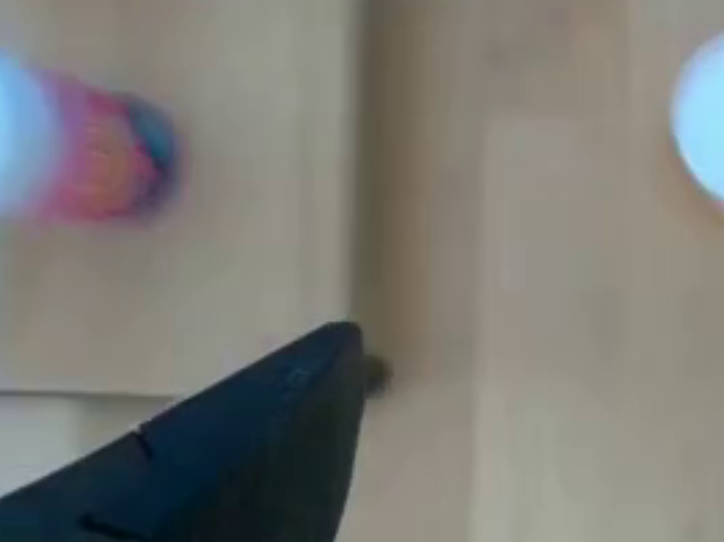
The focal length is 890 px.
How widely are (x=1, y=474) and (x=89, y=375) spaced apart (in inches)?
3.42

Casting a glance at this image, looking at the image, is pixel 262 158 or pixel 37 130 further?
pixel 262 158

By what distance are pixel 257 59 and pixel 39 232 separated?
3.34 inches

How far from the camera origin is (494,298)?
29.4cm

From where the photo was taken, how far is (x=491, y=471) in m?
0.294

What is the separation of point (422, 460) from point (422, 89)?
125 millimetres

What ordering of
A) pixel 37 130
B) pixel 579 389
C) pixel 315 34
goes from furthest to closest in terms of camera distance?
pixel 579 389, pixel 315 34, pixel 37 130

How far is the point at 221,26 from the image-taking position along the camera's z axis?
0.898 feet

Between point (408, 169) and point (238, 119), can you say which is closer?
point (238, 119)

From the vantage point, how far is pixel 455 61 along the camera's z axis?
29.9 cm

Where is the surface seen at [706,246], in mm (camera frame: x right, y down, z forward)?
(111, -8, 273)

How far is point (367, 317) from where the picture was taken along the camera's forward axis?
12.12 inches

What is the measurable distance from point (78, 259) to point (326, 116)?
87 millimetres

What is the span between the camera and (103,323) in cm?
28.5

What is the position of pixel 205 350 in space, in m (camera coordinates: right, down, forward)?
(-0.044, 0.023, 0.275)

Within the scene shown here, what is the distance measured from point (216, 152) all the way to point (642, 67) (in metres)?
0.137

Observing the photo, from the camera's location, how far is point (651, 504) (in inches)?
10.96

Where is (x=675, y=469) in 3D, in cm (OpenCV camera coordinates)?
(10.0, 6.4, 27.6)

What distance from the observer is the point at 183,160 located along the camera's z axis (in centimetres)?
27.7

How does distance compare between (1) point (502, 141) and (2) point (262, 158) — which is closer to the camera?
(2) point (262, 158)

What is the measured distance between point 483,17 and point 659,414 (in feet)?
0.473

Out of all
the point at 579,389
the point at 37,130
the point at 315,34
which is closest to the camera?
the point at 37,130

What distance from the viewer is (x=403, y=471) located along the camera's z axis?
0.996 feet
